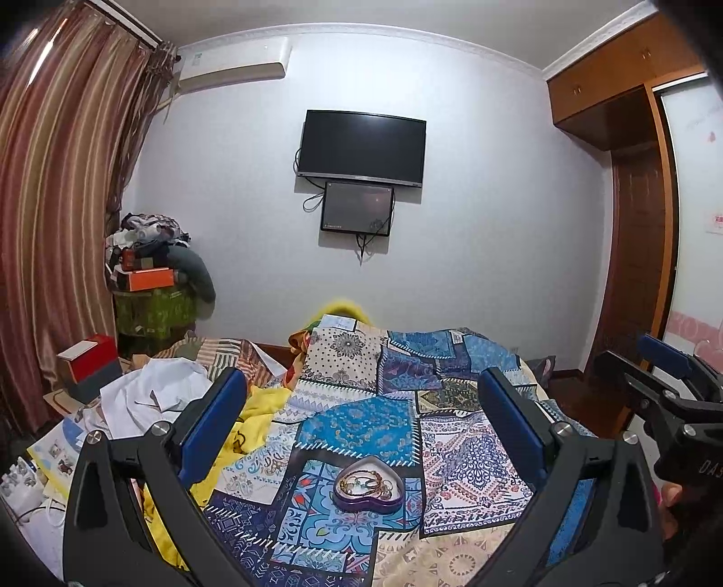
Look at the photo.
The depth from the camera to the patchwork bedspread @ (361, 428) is 486 mm.
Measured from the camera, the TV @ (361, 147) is 1457 mm away.
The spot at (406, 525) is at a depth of 268 mm.
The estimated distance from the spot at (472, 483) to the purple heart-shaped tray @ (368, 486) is 153 mm.
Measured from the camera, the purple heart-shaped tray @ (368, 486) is 325 mm away.
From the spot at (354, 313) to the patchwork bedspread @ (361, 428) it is 1197 mm.
